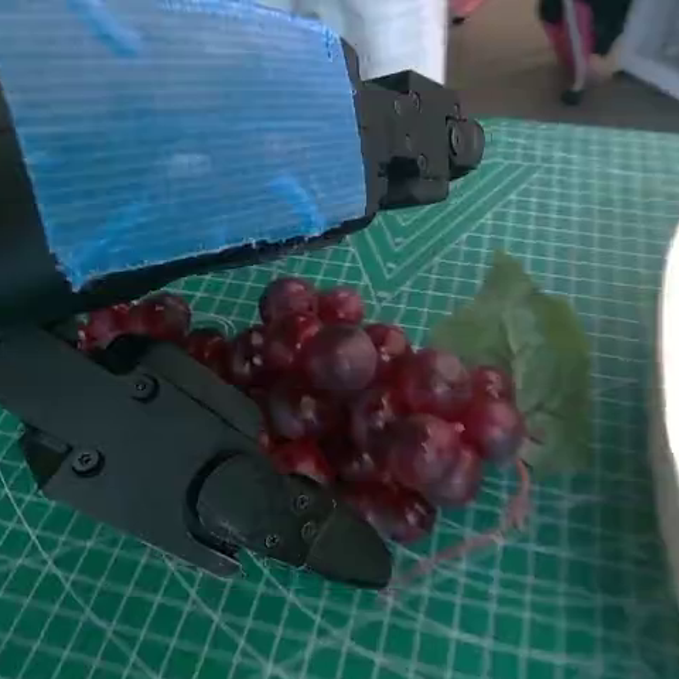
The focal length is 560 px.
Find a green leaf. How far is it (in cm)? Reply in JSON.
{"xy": [517, 328], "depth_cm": 21.6}
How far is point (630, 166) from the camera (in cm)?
29.2
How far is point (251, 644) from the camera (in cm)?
15.5
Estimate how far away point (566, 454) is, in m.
0.188
